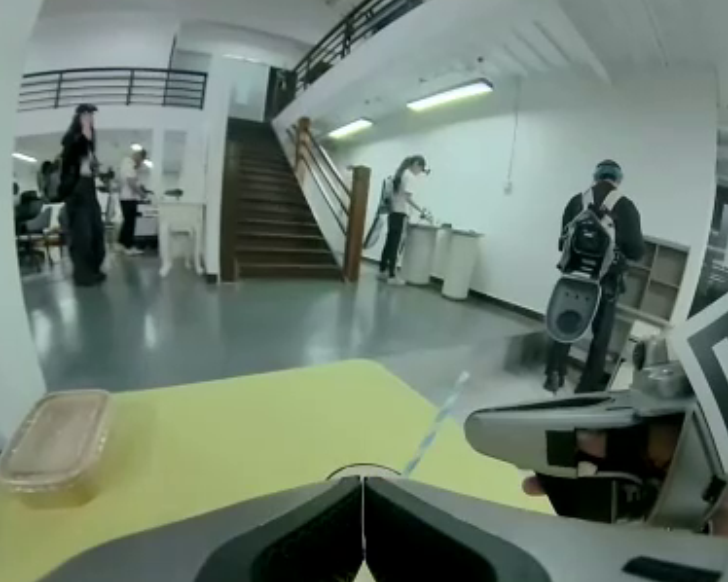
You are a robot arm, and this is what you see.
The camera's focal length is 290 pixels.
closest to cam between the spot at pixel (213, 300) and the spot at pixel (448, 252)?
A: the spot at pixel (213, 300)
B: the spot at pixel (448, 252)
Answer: A
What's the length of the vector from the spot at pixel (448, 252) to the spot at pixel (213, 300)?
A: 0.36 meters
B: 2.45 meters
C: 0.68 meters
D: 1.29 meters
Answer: B
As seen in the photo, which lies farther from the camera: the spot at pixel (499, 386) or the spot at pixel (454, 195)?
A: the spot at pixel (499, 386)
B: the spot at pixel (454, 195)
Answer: B
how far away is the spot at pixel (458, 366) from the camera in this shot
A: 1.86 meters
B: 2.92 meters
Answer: A
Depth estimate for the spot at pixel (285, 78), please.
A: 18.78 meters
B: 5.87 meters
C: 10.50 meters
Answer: B
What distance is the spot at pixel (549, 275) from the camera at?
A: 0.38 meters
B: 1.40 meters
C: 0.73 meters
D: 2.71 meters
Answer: D
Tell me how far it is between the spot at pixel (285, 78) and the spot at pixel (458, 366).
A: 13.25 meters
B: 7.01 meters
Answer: B
